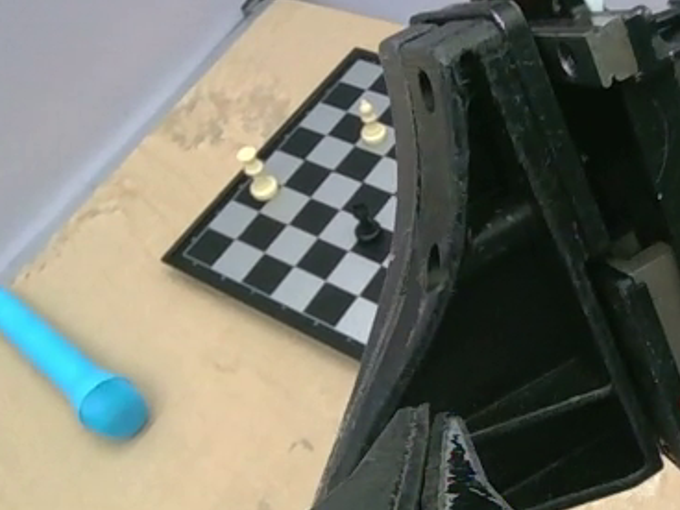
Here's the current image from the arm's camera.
Prompt: How far from the camera would you say pixel (x=601, y=169) is? Give it in mm. Tell me briefly.
Response: The photo places pixel (x=601, y=169) at a depth of 143 millimetres.

Prompt: Pick the nearer of pixel (x=503, y=150) and pixel (x=4, y=387). Use a full sentence.
Response: Of pixel (x=4, y=387) and pixel (x=503, y=150), the one nearer the lens is pixel (x=503, y=150).

Prompt: Who's farther from the camera here, pixel (x=420, y=82) or pixel (x=209, y=486)? Use a full sentence.
Response: When pixel (x=420, y=82) and pixel (x=209, y=486) are compared by camera distance, the farther is pixel (x=209, y=486).

Prompt: Distance of pixel (x=30, y=416) from the lens? Give it in mm. Tell me briefly.
Response: Looking through the camera, pixel (x=30, y=416) is about 726 millimetres away.

Prompt: How far from the camera would you say pixel (x=634, y=477) is? Give it in mm. Use a full sentence.
Response: From the viewpoint of this photo, pixel (x=634, y=477) is 158 millimetres away.

